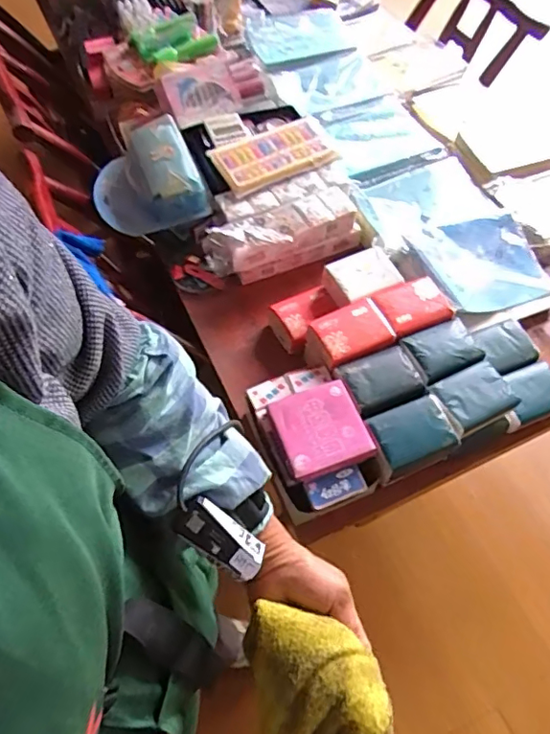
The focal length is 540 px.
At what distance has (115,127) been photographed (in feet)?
3.666

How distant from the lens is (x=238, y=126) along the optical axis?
106.6cm

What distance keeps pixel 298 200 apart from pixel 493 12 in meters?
0.781

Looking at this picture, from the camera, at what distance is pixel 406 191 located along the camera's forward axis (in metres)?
1.086

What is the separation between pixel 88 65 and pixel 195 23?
254mm

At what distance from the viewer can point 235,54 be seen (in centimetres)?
123.1

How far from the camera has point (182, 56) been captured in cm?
114.7

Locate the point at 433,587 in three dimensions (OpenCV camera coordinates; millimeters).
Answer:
(387, 540, 1316)

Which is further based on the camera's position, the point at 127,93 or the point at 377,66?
the point at 377,66

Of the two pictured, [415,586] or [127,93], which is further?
[415,586]

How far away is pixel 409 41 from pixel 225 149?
0.641 metres

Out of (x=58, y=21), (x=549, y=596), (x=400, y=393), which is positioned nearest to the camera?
(x=400, y=393)

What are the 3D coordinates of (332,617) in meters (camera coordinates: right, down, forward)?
(0.047, 0.206, 0.442)

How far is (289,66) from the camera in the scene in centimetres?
123.4

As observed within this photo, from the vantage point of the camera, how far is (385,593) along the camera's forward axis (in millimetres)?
1337

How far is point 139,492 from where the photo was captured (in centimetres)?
41.3

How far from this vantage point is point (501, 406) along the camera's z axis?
2.716 feet

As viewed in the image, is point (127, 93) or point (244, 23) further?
point (244, 23)

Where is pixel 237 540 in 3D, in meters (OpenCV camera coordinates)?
(-0.029, 0.132, 0.410)

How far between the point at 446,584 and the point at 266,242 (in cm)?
93.3

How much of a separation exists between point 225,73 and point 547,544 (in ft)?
4.136

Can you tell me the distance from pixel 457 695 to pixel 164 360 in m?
1.194

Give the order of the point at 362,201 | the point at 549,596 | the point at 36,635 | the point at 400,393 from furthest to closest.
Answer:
the point at 549,596 → the point at 362,201 → the point at 400,393 → the point at 36,635
